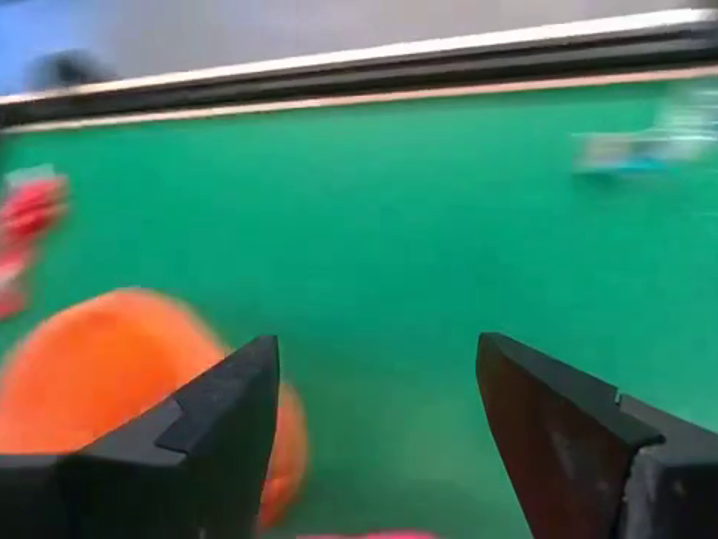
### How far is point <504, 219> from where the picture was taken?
33.1 cm

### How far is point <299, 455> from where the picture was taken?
33.9 cm

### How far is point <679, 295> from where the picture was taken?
28.3 cm

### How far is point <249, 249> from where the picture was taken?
40.2 cm

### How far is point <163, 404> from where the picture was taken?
7.0 cm

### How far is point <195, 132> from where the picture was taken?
46.2 cm

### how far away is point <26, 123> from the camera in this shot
57.4 cm

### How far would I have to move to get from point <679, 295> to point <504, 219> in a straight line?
10.9 cm

